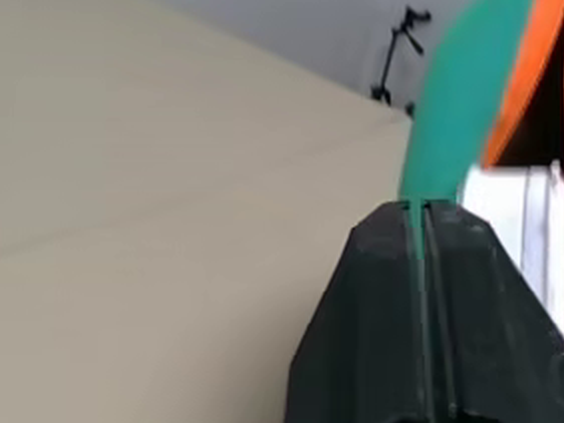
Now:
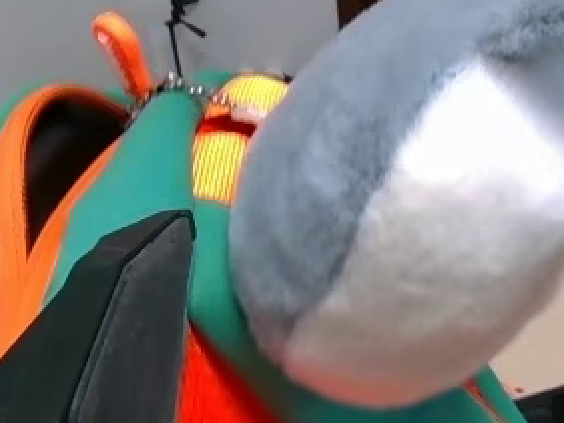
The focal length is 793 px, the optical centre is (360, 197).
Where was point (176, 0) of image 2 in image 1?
[409, 13]
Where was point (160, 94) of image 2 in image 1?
out of view
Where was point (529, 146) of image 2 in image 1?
out of view
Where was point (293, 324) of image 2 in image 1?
out of view
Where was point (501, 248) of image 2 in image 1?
out of view
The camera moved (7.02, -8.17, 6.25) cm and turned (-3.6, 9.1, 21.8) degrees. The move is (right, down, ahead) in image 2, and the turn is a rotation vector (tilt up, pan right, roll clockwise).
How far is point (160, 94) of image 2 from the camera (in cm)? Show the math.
Same point in image 1: out of view, so can't triangulate
Depth ≈ 19.4 cm
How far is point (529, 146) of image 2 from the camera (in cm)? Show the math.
Same point in image 1: out of view, so can't triangulate
Depth ≈ 11.4 cm
